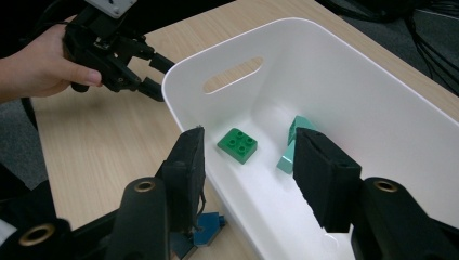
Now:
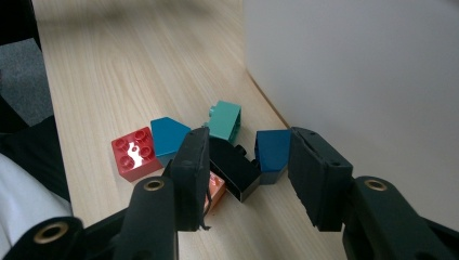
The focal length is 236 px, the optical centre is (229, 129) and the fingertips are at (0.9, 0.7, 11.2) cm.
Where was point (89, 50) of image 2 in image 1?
[77, 138]
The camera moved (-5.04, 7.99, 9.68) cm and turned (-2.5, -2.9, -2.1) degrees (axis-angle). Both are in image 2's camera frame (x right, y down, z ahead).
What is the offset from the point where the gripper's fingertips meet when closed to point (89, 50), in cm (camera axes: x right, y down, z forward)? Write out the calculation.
Same point in image 1: (77, 138)
Lens distortion: small
With the camera's turn undone = (77, 138) rotated by (2.5, 2.9, 2.1) degrees = (93, 122)
Parallax in y = 122 - 50 = 72 px
Pixels from centre = 122 - 129 = -7 px
Depth = (focal length * move down - pixels from centre * move ahead) / parallax = (236 * 7.99 - (-7) * 9.68) / 72 = (1885.64 - (-67.76)) / 72 = 1953.4 / 72 = 27.1 cm
Right of the camera ≈ -16.2 cm
Down from the camera ≈ -9.3 cm
From the fingertips = (right, down, depth) - fingertips = (-16.2, -9.3, 27.1) - (0.9, 0.7, 11.2) = (-17.1, -10.0, 15.9) cm
Would the fingertips close on that exact spot? no
